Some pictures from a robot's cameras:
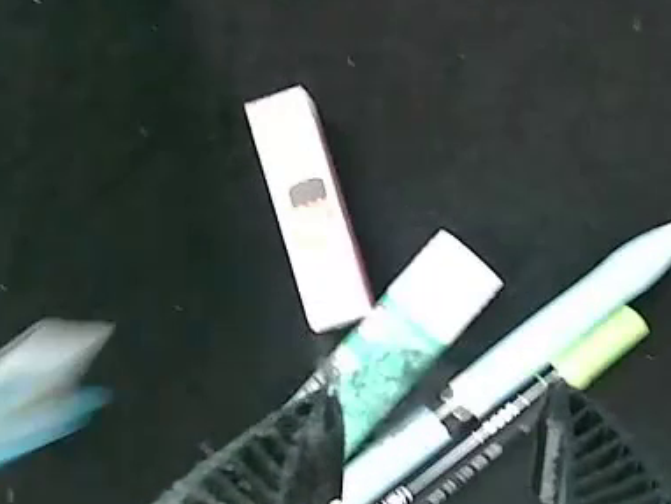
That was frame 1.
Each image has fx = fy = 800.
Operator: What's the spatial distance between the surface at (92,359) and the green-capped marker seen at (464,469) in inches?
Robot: 4.3
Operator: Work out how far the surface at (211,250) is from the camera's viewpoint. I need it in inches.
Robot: 9.0
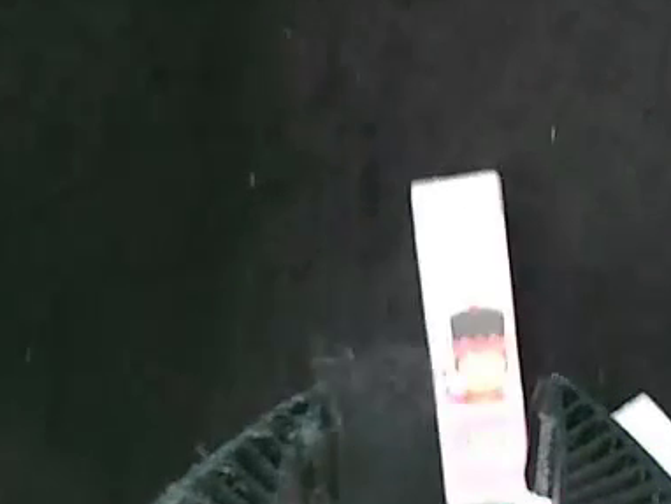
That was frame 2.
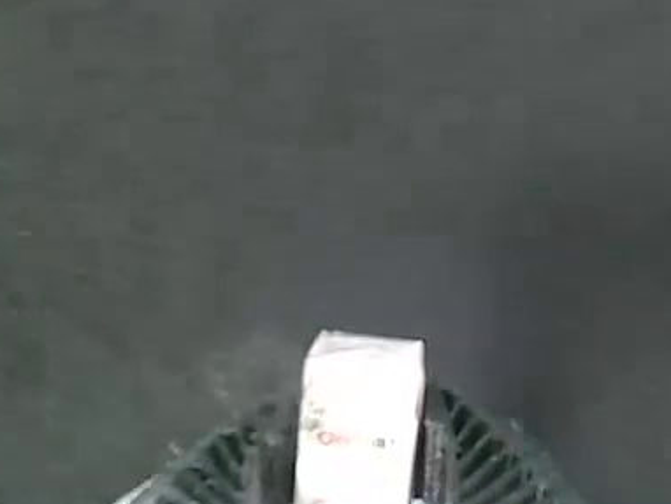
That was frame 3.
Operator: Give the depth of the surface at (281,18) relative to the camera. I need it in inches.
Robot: 6.9
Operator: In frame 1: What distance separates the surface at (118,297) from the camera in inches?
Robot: 9.1
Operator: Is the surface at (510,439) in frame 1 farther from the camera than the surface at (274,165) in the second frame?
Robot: Yes.
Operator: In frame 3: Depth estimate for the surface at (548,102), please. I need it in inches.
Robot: 6.9
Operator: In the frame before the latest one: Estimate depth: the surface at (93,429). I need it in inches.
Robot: 6.7
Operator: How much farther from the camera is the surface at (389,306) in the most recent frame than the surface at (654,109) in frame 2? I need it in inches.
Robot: 1.0
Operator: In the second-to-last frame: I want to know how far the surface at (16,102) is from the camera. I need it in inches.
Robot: 6.7
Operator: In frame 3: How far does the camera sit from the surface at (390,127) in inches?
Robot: 7.0
